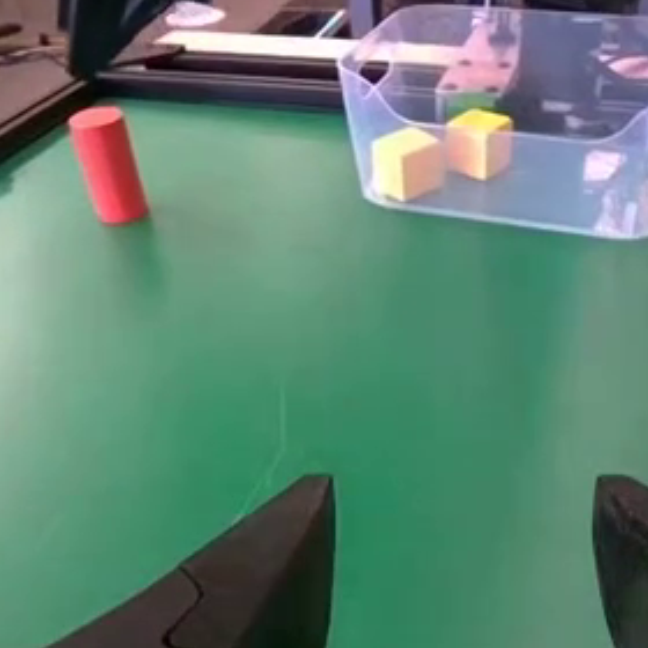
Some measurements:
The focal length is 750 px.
**If I want to set a napkin beside the smooth orange cylinder near (98, 123) on the side away from the yellow cube near (477, 133), which side of the smooth orange cylinder near (98, 123) is that in the image, right or left?**
Left.

**If you stood in front of the camera, facing it, which way, left or right, would you turn your head to look straight at the yellow cube near (477, 133)?**
Left.

**For someone standing behind the camera and looking the same way, is the smooth orange cylinder near (98, 123) to their left or right?**
Left.

